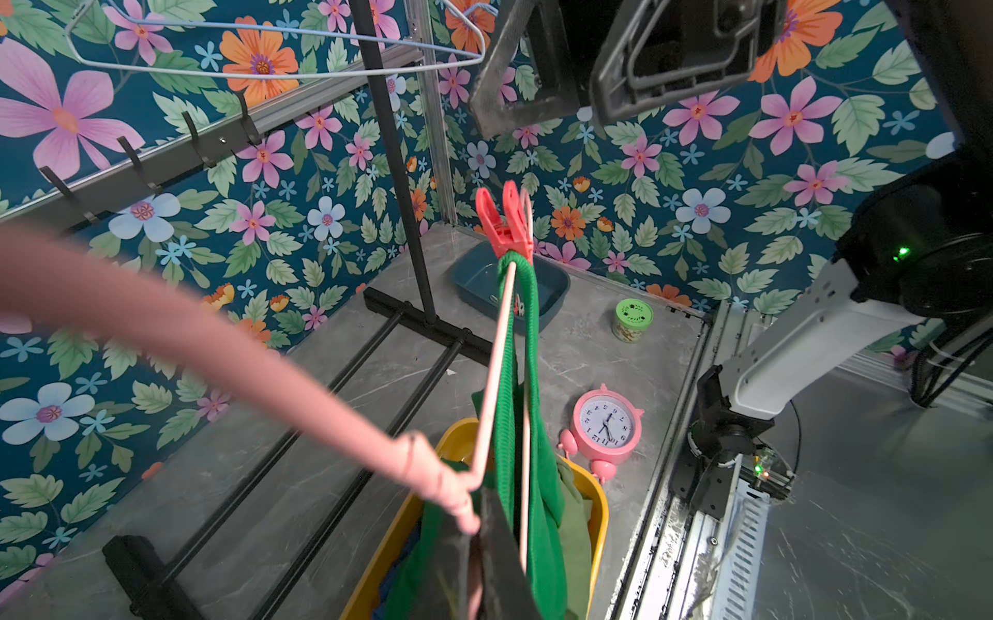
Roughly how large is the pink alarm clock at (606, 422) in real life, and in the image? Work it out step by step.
Actual size ≈ 11.5 cm
Edge pixels: (585, 455), (624, 397)
Size in pixels = √((624 - 585)² + (455 - 397)²) = 70 px
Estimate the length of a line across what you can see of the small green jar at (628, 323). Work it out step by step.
Actual size ≈ 8.3 cm
Edge pixels: (621, 340), (640, 301)
Size in pixels = √((640 - 621)² + (340 - 301)²) = 43 px
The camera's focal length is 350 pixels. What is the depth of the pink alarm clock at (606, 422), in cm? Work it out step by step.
Depth = focal length × actual size / size in pixels = 350 × 11.5 / 70 = 57.5 cm
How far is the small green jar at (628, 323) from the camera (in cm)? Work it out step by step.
Depth = focal length × actual size / size in pixels = 350 × 8.3 / 43 = 67.6 cm
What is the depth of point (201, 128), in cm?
50.2
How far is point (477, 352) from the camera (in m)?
0.691
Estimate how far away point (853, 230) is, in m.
0.313
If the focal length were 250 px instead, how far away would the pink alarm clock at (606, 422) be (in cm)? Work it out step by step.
Depth = focal length × actual size / size in pixels = 250 × 11.5 / 70 = 41.1 cm
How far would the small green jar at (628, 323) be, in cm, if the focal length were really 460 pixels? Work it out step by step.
Depth = focal length × actual size / size in pixels = 460 × 8.3 / 43 = 88.8 cm
